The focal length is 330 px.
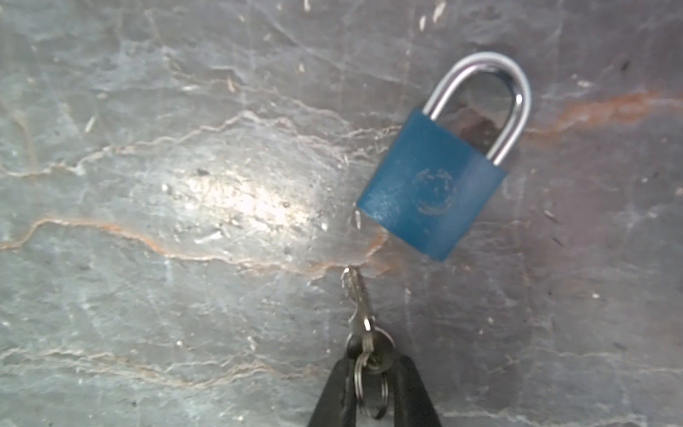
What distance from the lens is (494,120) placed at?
0.241ft

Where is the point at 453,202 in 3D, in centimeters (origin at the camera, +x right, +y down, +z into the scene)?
(2.5, -0.2, 7.1)

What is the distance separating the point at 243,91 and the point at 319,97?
19mm

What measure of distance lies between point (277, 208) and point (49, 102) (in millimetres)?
63

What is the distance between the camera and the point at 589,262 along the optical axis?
79 mm

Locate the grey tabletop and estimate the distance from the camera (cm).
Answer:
[166, 166], 9.1 cm

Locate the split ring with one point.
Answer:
[374,394]

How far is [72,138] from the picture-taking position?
0.09 m

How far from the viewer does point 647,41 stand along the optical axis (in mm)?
63

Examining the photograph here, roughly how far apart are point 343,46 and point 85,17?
0.06 m

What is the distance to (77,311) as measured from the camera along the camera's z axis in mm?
111

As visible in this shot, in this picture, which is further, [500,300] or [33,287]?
[33,287]

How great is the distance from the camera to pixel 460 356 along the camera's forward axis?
3.70 inches

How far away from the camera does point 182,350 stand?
0.358 ft

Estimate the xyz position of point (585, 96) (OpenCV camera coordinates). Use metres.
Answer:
(0.055, -0.025, 0.069)

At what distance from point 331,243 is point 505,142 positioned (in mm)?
49

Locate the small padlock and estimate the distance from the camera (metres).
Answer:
(433,181), 0.070 metres

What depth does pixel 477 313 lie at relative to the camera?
3.50 inches

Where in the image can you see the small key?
(360, 300)

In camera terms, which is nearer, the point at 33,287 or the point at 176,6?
the point at 176,6

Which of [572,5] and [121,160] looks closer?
[572,5]
